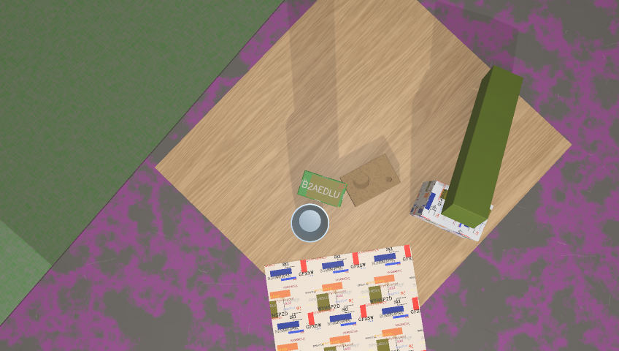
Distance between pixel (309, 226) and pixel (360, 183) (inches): 4
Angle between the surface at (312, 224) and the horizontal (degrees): 0
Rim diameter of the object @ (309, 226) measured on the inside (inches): 2
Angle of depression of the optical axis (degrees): 87
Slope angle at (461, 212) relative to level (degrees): 66
